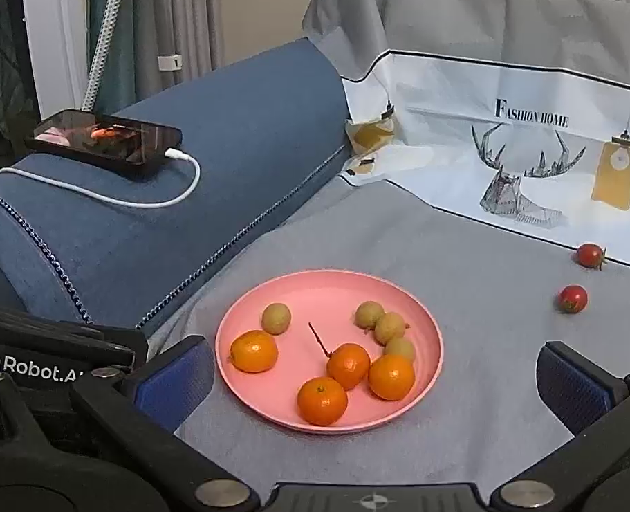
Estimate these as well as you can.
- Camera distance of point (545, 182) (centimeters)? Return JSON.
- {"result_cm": 69.6}
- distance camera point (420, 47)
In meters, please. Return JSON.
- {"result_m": 0.742}
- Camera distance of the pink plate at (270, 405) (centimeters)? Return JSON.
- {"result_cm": 41.6}
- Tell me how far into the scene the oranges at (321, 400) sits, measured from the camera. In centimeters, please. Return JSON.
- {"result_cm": 38.9}
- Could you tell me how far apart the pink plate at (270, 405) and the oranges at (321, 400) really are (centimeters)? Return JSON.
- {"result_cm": 5.1}
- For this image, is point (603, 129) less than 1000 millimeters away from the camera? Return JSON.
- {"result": true}
